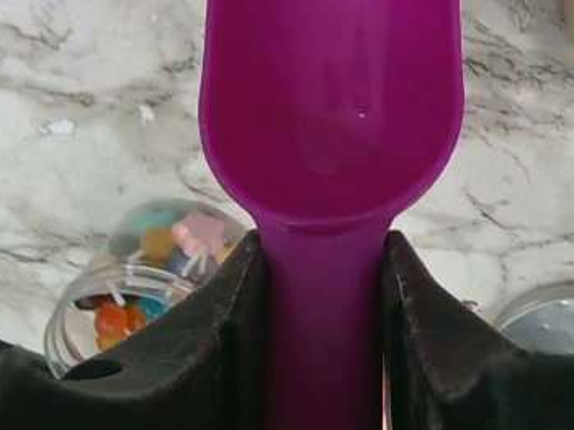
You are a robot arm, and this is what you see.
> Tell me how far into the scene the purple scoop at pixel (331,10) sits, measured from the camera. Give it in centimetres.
15.0cm or so.
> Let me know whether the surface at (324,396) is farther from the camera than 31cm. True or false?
false
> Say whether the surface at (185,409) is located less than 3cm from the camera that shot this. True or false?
false
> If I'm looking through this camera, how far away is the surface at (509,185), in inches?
About 10.4in from the camera.
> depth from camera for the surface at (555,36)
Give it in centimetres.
The camera is 22.5cm from the surface at (555,36).
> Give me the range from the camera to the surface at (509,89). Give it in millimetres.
Its depth is about 241mm.
